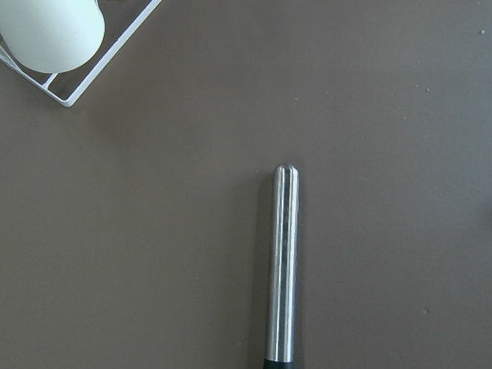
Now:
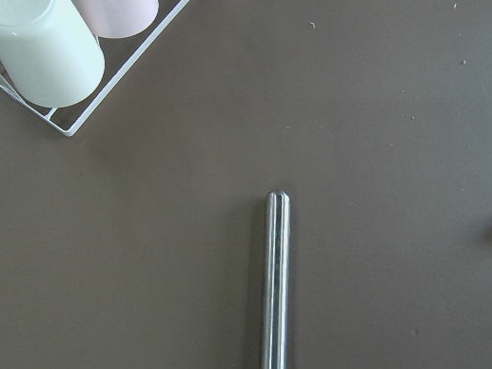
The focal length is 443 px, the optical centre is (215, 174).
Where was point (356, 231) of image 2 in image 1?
[367, 207]
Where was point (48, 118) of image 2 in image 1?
[45, 87]
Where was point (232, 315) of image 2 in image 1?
[238, 292]
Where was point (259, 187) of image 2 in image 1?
[266, 161]
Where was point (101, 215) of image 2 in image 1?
[102, 189]
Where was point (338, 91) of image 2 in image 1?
[350, 61]
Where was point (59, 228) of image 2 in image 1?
[58, 202]
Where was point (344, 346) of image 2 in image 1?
[354, 325]
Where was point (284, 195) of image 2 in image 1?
[292, 169]
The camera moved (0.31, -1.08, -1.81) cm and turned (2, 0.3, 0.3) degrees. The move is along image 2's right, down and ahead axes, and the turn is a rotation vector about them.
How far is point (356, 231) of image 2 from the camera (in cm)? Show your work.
In image 1: (367, 207)
Lens distortion: small
Corrected for the turn = (367, 207) rotated by (-2, -0.3, -0.3) degrees = (365, 222)
Disparity in x = 365 − 356 = 9 px, too small to triangulate
Depth by eye ≈ 44.5 cm
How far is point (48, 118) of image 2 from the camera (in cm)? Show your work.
In image 1: (45, 87)
Lens distortion: small
Corrected for the turn = (45, 87) rotated by (-2, -0.3, -0.3) degrees = (43, 104)
Disparity in y = 104 − 118 = -14 px
Pixels from centre = 104 − 174 = -70 px
Depth = (focal length × move down − pixels from centre × move ahead) ÷ disparity = (443 × (-1.08) − (-70) × (-1.81)) ÷ (-14) = (-478.44 − 126.7) ÷ (-14) = -605.14 ÷ (-14) = 43.2 cm
